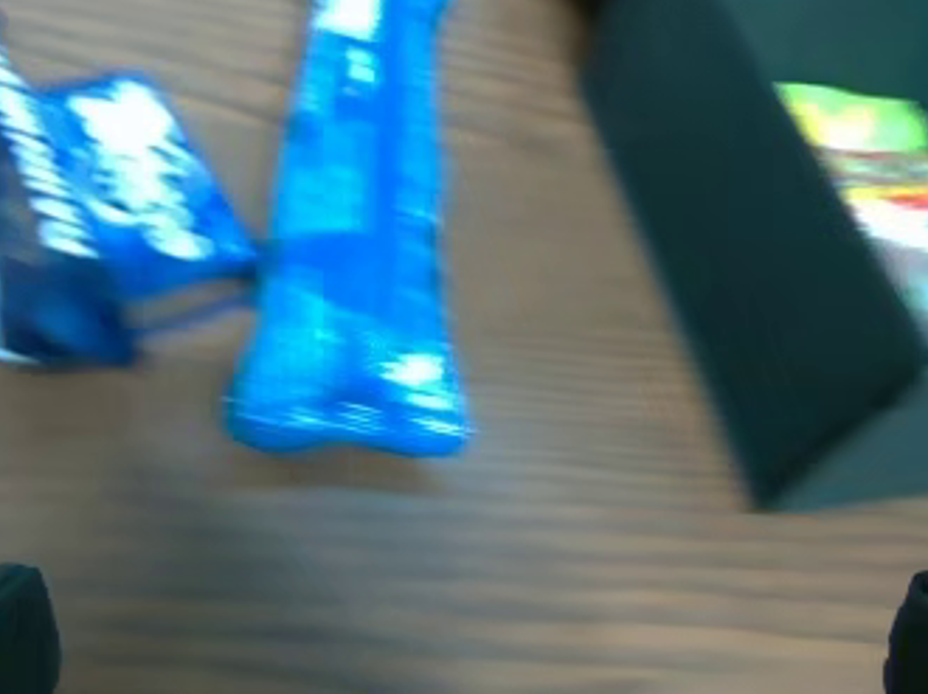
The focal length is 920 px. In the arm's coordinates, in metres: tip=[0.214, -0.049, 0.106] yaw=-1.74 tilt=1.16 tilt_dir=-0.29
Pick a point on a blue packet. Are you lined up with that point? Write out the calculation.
Blue packet: pixel (350, 375)
Where the gripper would land if lowered vertically: below the image
Offset right in the image ≈ -0.003 m
Offset up in the image ≈ 0.090 m
Image right, in the arm's axes = (cos(yaw), sin(yaw)) = (cos(-1.74), sin(-1.74)) = (-0.168, -0.986)
Image up, in the arm's axes = (-sin(yaw), cos(yaw)) = (0.986, -0.168)
Move = offset right * image right + offset up * image up = -0.003 * (-0.168, -0.986) + 0.090 * (0.986, -0.168) = (0.089, -0.012) m
New position = tip + move = (0.214, -0.049) + (0.089, -0.012) = (0.303, -0.061) m
Distance to move = sqrt(0.089^2 + (-0.012)^2) = 0.090 m
Lined up (within 0.02 m)? 0.090 >= 0.02, so no
